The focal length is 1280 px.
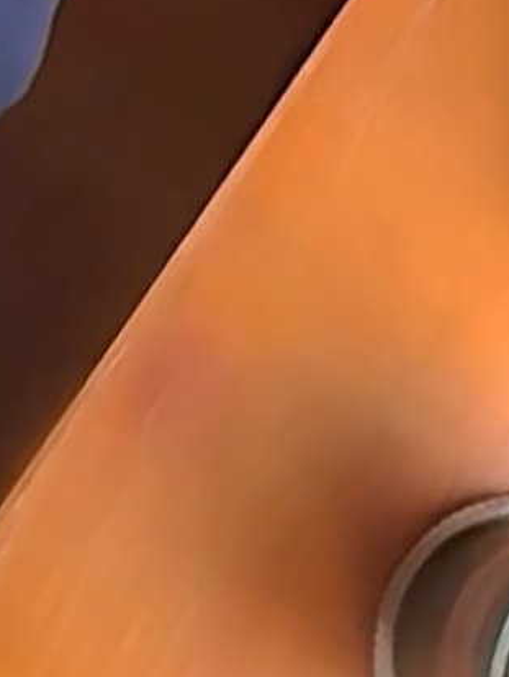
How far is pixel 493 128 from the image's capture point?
0.691m

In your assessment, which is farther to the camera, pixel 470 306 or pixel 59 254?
pixel 59 254

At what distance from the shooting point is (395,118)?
0.697 metres

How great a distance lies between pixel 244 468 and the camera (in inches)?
25.69

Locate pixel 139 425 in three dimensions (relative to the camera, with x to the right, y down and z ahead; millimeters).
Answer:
(-58, 44, 649)

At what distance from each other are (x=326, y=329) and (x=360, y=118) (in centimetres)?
11.8

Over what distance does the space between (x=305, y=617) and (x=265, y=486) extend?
0.068m

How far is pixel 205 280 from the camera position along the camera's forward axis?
2.222 ft

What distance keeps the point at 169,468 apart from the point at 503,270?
203mm

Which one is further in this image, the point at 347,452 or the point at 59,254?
the point at 59,254

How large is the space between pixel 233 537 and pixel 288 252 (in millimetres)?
153

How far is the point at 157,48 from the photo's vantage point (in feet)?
4.944

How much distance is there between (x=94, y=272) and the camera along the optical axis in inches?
52.56

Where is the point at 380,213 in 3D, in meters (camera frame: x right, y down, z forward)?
(0.067, -0.067, 0.689)

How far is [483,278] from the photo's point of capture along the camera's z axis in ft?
2.228

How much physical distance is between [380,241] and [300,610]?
7.76 inches

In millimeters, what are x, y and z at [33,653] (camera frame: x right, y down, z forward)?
(-110, 156, 633)

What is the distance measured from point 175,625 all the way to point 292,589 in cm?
6.1

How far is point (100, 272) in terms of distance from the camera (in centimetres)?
133.4

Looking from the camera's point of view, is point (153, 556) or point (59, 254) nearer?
point (153, 556)

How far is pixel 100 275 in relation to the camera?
1.334 meters
